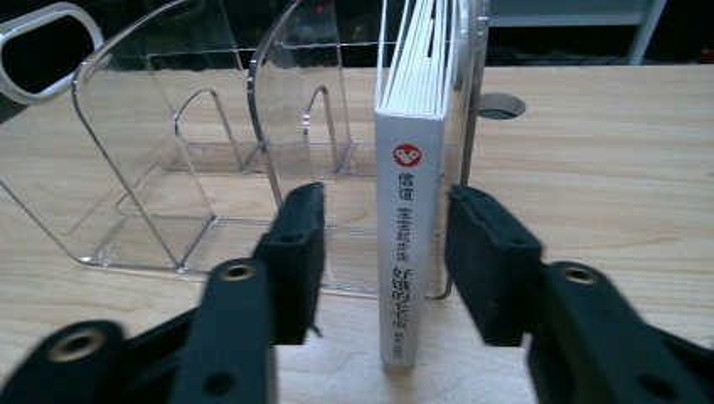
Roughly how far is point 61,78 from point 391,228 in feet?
0.799

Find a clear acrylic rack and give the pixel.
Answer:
(177, 169)

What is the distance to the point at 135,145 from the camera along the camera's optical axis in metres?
0.182

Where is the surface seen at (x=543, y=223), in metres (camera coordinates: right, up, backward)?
(0.116, -0.012, -0.225)

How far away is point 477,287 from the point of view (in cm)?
8.3

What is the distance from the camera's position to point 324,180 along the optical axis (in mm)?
278

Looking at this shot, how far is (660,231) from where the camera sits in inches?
8.28

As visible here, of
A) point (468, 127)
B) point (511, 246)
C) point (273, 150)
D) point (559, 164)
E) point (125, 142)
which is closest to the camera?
point (511, 246)

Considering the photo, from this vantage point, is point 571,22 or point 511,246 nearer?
point 511,246

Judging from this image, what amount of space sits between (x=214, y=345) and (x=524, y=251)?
0.059 metres

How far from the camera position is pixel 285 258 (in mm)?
77

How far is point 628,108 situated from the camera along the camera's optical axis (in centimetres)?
30.5

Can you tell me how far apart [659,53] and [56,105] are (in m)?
2.260

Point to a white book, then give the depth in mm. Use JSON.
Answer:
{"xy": [410, 219], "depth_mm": 92}

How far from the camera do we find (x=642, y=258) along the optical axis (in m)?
0.199

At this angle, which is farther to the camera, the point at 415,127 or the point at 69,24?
the point at 69,24

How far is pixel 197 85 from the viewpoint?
228mm

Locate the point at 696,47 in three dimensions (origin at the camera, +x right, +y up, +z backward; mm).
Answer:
(1562, 712, -1670)

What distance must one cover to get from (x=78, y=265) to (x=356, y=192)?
0.194 m
